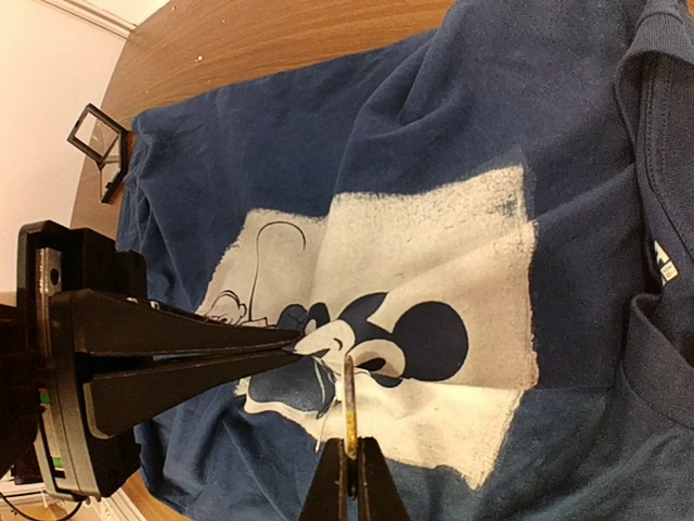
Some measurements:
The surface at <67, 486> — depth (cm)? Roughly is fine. 8 cm
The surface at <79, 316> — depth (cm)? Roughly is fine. 9 cm
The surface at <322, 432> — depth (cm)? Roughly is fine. 18 cm
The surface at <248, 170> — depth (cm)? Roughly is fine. 25 cm
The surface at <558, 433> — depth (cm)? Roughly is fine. 13 cm
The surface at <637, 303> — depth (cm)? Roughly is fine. 10 cm
